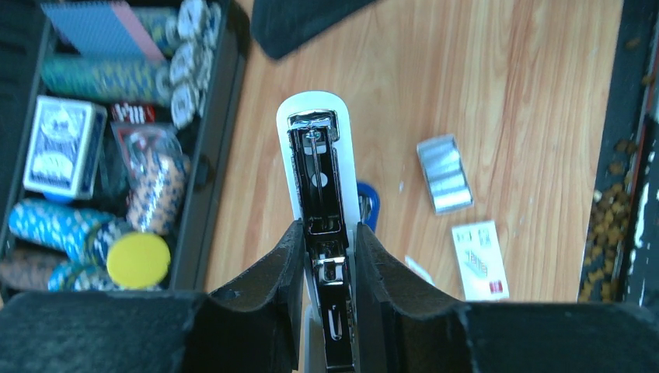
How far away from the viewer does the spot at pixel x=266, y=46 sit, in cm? 9.9cm
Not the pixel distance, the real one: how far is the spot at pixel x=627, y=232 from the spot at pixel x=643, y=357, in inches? 10.8in
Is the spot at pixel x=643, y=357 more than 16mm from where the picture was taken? yes
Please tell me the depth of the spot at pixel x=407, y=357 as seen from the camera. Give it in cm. 5.8cm
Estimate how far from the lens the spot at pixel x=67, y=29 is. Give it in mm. 320mm
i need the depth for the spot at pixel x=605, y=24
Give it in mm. 246mm
